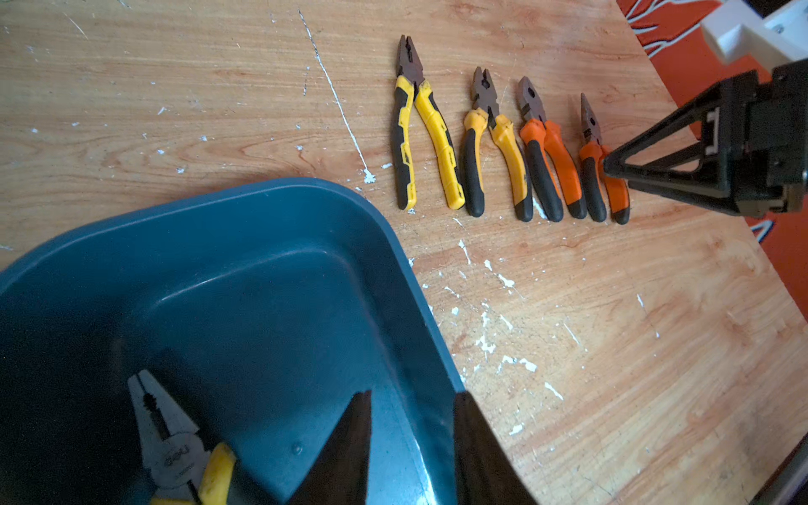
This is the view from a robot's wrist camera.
### What distance is the tray @ (261,285) from the robot's fingertips in centimeters? Roughly is fine.
about 13 cm

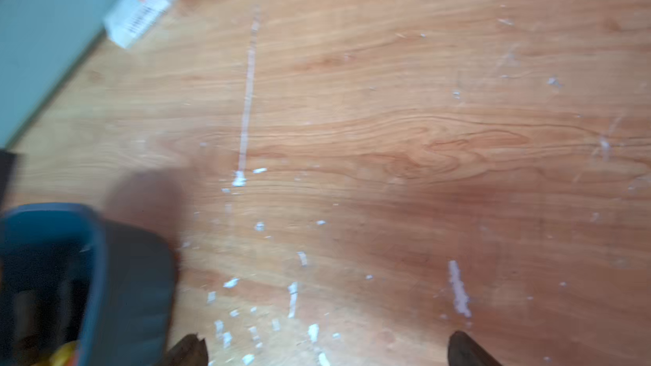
### What distance is the box @ (130,276) from the robot's fingertips in centimeters? Roughly is fine.
about 15 cm

